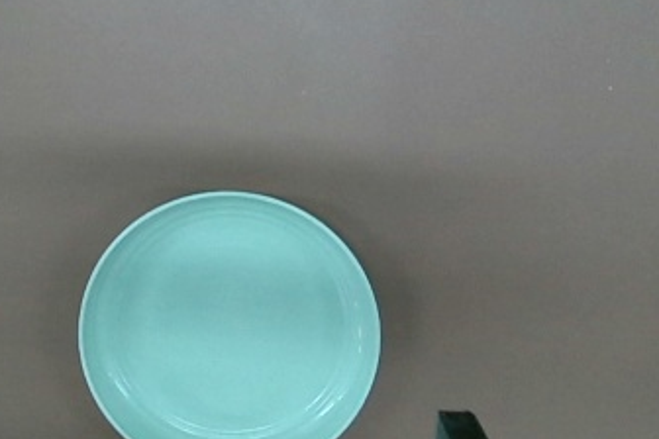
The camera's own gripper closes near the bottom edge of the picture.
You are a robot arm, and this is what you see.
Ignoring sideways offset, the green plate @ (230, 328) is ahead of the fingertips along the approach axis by 34.7cm.
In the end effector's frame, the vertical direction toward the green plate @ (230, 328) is down.
